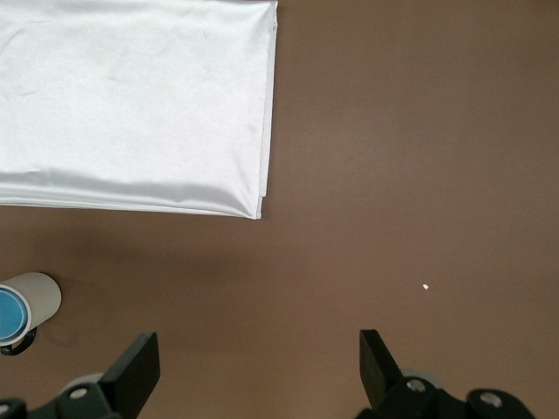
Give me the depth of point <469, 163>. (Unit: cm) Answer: It's 58.1 centimetres away.
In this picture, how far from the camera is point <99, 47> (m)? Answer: Around 0.554 metres.
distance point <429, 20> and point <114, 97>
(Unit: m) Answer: About 0.536 metres, straight-line.
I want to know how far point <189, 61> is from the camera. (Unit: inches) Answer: 21.9 inches.
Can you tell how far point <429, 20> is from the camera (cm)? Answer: I'd estimate 56.0 centimetres.
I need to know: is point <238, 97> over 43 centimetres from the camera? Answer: yes
